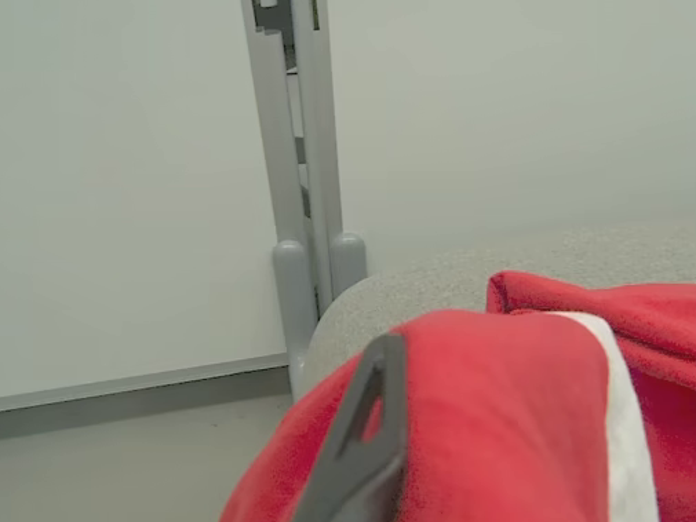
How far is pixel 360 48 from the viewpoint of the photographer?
2.324 feet

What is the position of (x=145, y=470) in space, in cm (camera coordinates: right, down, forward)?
(-24.1, 25.1, 80.9)

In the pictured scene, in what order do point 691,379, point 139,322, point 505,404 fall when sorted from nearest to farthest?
1. point 505,404
2. point 691,379
3. point 139,322

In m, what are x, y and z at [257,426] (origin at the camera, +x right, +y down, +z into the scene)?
(-0.115, 0.212, 0.861)

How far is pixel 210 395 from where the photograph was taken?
919 millimetres

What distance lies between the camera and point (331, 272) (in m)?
0.815

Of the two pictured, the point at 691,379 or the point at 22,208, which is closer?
the point at 691,379

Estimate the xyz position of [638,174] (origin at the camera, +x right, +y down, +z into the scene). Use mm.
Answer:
(358, -107, 820)

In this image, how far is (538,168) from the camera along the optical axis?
2.614ft

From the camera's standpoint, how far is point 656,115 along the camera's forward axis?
788 millimetres

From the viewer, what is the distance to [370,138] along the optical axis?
2.472 ft

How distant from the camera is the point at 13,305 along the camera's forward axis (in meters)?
0.781

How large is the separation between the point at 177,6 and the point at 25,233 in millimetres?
292

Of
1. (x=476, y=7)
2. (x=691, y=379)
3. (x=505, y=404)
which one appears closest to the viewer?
(x=505, y=404)

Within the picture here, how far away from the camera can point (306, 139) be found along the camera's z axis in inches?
29.38

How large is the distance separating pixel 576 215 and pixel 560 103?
0.477 feet

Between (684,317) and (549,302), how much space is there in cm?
5.3

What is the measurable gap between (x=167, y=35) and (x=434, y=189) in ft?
1.078

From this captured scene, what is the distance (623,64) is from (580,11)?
8.3 cm

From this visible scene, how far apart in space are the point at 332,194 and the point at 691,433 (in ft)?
1.954

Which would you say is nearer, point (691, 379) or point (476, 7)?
point (691, 379)

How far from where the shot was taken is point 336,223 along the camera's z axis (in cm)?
79.5
